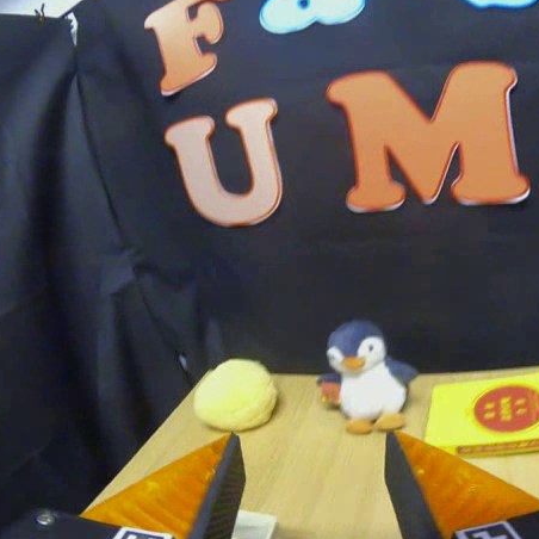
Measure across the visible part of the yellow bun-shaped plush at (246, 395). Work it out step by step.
True size ≈ 15.8 cm
Opposite edges: (193, 395), (277, 395)
Size in the image = 277 - 193 = 84 px
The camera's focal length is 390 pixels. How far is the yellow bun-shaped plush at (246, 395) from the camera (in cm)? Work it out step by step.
Depth = focal length × true size / size in the image = 390 × 15.8 / 84 = 73.4 cm
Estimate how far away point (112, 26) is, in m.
0.791
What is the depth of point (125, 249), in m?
1.035
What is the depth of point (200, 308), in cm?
110.1
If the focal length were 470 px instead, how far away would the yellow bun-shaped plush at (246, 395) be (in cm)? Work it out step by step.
Depth = focal length × true size / size in the image = 470 × 15.8 / 84 = 88.4 cm
